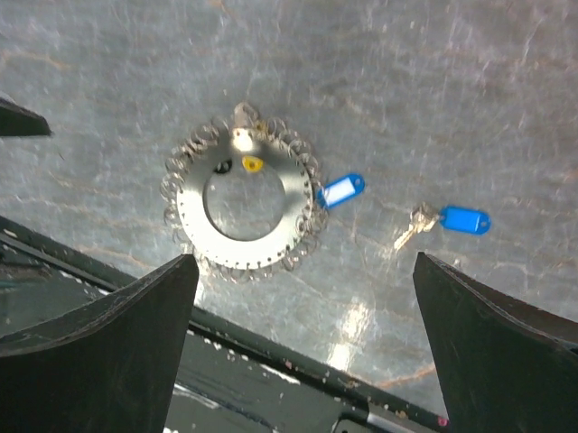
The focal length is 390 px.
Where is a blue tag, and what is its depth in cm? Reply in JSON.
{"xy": [464, 220], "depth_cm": 37.0}
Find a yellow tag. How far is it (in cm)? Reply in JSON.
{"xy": [251, 162], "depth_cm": 39.2}
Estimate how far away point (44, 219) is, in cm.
42.5
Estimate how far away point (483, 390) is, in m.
0.09
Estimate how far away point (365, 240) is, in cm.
38.7
